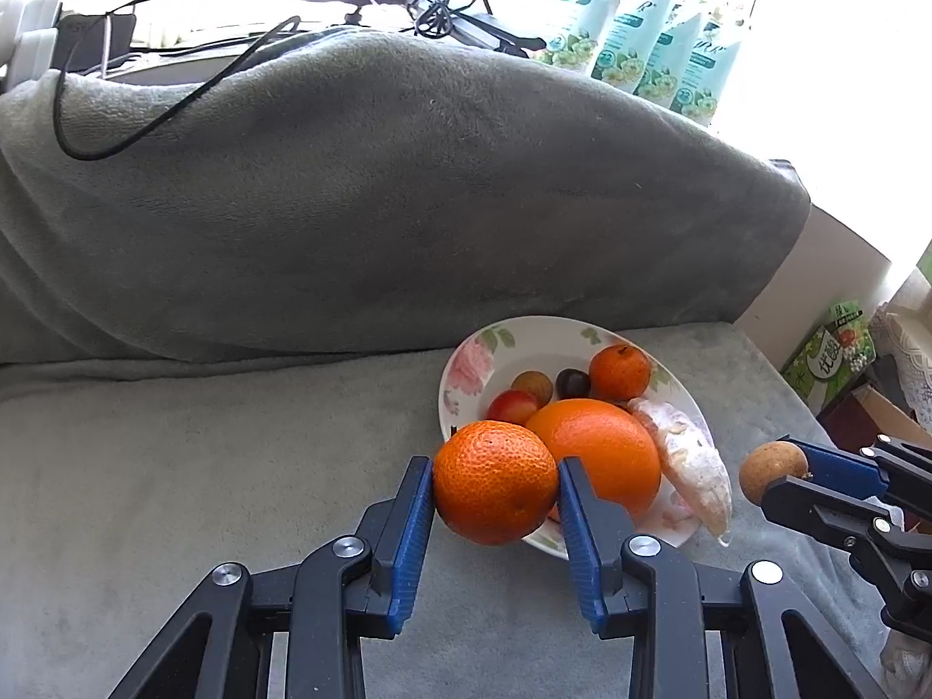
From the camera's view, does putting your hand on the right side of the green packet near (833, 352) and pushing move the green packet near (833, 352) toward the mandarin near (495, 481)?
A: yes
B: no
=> A
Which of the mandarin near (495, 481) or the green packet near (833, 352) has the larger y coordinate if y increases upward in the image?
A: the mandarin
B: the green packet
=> B
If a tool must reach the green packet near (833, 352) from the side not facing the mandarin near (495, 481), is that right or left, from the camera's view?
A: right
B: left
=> A
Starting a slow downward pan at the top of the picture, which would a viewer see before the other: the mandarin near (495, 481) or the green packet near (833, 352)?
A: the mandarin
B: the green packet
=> B
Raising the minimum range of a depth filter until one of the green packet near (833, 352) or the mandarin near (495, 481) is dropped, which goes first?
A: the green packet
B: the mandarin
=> B
